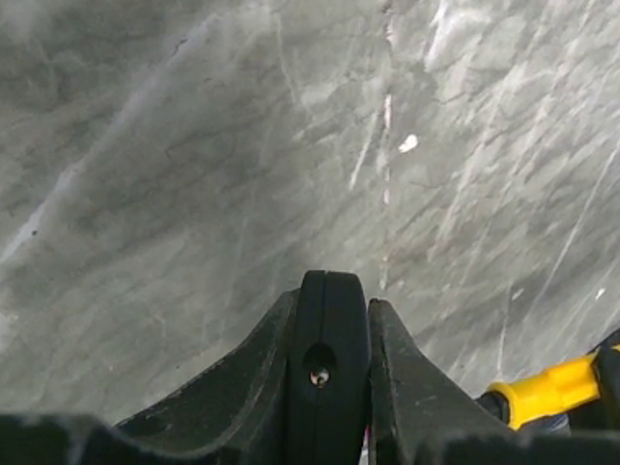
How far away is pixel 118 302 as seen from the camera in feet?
0.528

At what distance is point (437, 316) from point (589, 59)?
11.7 centimetres

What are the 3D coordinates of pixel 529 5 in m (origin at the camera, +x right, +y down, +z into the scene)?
(0.066, -0.069, 0.188)

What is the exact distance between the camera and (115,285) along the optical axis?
157mm

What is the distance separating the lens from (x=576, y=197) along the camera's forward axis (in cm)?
28.3

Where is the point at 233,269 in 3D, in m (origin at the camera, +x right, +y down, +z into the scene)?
(-0.021, 0.010, 0.178)

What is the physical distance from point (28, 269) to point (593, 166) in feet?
0.757

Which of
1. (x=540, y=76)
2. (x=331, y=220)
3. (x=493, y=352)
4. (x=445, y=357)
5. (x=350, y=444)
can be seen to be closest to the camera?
(x=350, y=444)

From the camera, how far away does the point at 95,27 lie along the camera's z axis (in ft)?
0.397

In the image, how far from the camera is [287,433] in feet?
0.317

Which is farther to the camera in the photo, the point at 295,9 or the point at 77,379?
the point at 77,379

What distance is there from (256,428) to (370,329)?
1.82 inches

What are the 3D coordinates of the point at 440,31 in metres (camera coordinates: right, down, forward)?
(0.036, -0.055, 0.173)

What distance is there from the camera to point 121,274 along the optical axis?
0.157 m

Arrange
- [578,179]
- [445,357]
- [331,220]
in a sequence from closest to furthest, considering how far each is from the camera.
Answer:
[331,220] < [578,179] < [445,357]

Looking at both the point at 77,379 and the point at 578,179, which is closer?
the point at 77,379

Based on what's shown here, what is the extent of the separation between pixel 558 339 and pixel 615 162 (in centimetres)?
13.3

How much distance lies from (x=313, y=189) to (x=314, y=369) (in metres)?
0.081

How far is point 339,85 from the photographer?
0.163m

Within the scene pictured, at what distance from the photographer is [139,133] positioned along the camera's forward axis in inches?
5.45

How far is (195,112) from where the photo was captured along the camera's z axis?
0.143 meters

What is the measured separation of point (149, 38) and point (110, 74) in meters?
0.010
